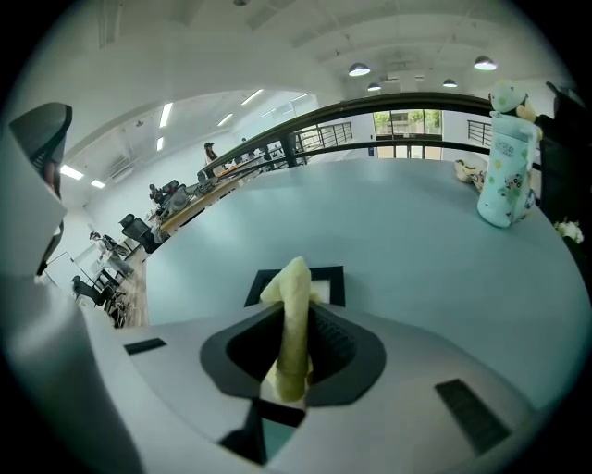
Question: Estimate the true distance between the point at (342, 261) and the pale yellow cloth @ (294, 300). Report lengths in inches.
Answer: 4.0

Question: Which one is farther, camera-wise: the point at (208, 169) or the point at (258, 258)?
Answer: point at (208, 169)

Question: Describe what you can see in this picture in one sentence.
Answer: A fisheye view shows a gripper holding a soft, cloth-like item over a smooth table with a patterned bottle on it, in a large office with desks, chairs, railings and ceiling lights.

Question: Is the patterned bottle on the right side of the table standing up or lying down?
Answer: The bottle is standing upright.

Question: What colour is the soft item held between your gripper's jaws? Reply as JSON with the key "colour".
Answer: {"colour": "pale yellow"}

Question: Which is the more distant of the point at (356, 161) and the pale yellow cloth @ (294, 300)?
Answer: point at (356, 161)

